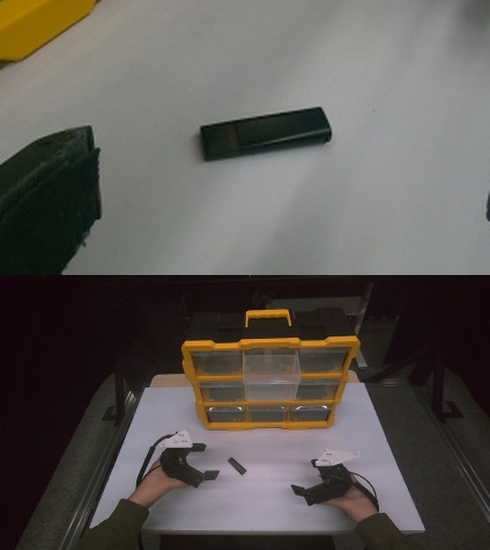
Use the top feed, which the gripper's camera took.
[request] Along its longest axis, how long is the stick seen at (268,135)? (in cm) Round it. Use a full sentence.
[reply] Tip to tip, the stick seen at (268,135) measures about 6 centimetres.
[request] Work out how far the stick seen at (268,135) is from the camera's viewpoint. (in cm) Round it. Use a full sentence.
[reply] The camera is separated from the stick seen at (268,135) by 19 centimetres.
